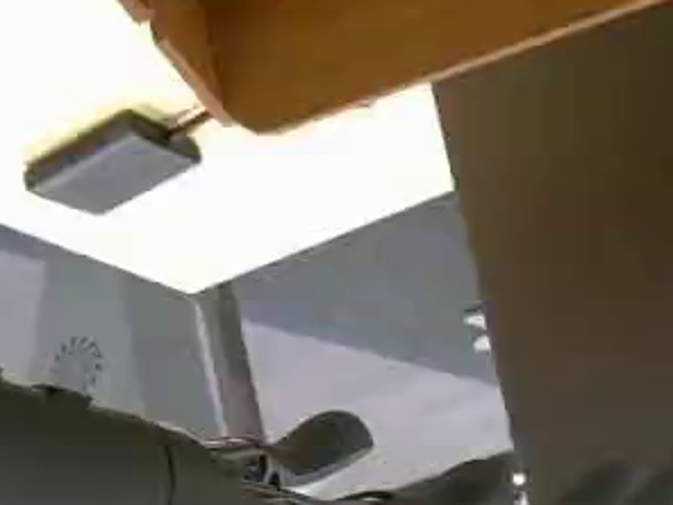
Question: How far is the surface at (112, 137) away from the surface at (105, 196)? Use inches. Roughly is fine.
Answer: Approximately 2 inches.

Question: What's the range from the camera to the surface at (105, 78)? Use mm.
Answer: I'd estimate 454 millimetres.

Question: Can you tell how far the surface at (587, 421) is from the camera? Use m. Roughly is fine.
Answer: 0.26 metres, roughly.

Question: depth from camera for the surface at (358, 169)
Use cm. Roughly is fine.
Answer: Around 58 centimetres.

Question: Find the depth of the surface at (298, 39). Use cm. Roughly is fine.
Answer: I'd estimate 24 centimetres.

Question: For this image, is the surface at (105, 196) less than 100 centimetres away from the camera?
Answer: Yes

